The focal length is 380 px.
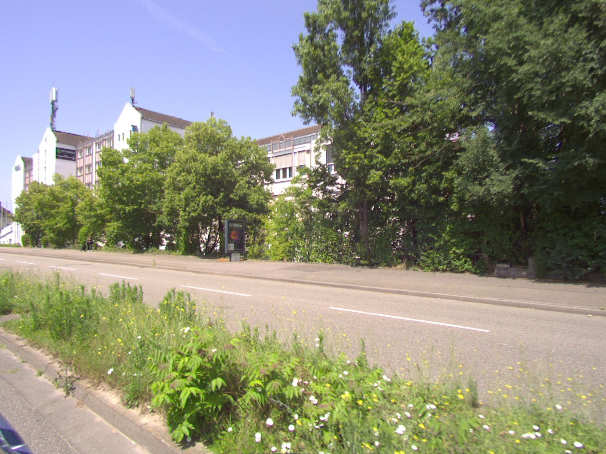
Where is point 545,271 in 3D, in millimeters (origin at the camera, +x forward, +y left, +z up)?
(13089, -8155, -1465)

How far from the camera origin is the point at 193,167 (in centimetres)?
2250

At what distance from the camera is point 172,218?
82.3 feet

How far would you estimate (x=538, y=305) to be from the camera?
8957mm

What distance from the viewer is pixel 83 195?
42.1 meters

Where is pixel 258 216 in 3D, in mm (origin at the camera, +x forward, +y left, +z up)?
(21950, 2618, 574)

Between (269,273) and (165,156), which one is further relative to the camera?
(165,156)

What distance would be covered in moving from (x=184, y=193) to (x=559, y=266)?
1873 centimetres

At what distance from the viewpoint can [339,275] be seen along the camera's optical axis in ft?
48.7

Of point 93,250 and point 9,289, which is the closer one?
point 9,289

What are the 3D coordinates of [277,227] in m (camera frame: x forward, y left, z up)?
(20.97, 1.46, -0.05)

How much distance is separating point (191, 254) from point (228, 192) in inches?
267

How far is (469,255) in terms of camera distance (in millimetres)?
15079

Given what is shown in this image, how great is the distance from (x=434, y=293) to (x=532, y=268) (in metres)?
5.21

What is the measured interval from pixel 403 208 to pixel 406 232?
5.08 feet

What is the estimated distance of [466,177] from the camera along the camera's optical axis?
13.6m

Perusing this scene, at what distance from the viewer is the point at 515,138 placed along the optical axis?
12933 mm

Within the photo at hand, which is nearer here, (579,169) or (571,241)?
(579,169)

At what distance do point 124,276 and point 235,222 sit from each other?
7.88 metres

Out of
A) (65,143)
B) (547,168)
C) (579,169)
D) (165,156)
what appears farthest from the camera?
(65,143)

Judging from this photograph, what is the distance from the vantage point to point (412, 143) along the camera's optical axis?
1584cm

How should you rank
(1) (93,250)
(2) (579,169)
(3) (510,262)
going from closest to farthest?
(2) (579,169)
(3) (510,262)
(1) (93,250)

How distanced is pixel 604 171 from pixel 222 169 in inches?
695
